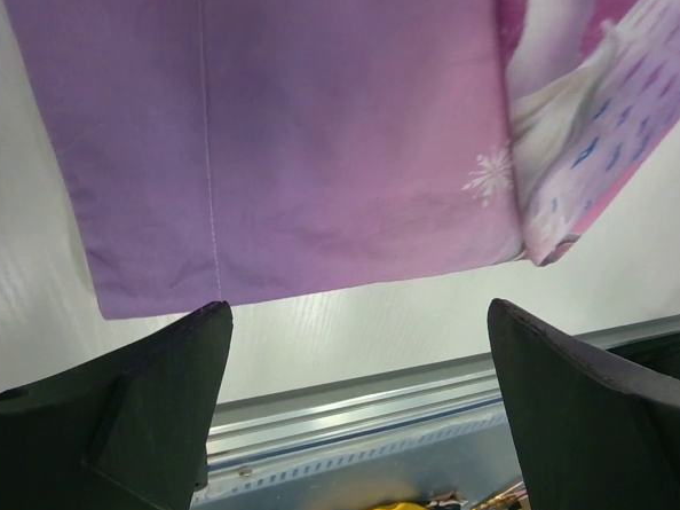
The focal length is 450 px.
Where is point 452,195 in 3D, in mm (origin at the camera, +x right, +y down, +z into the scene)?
(54, -29, 213)

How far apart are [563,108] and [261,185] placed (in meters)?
0.126

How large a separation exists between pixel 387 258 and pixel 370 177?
5.5 cm

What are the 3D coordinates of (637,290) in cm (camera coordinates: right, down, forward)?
(25.2, 3.0, 36.7)

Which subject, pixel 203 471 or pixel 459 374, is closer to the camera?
pixel 203 471

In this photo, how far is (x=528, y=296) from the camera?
31.1 centimetres

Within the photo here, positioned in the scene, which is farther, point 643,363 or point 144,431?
point 643,363

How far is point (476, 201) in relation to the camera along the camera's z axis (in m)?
0.221

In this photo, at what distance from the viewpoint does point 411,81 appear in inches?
6.40

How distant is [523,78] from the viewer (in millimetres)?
171

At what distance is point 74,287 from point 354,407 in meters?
0.236

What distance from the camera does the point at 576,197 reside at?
0.212 m

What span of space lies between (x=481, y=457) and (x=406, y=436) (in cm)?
21.3

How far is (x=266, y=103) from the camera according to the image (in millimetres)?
153

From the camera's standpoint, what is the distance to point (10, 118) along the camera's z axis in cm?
13.3

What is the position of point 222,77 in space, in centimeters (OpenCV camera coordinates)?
(-3.7, -5.6, 14.3)

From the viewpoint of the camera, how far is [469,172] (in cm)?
20.5

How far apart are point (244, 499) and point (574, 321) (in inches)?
13.18

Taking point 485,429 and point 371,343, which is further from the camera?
point 485,429

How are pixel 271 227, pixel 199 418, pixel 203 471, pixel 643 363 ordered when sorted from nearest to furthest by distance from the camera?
pixel 199 418, pixel 271 227, pixel 203 471, pixel 643 363

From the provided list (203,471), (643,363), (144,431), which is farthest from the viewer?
(643,363)

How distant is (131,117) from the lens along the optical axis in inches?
5.64

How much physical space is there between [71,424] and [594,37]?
194 mm
